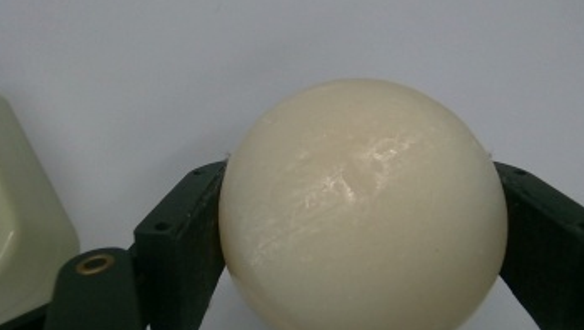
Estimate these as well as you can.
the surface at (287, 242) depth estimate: 0.071 m
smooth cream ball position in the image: (362, 220)
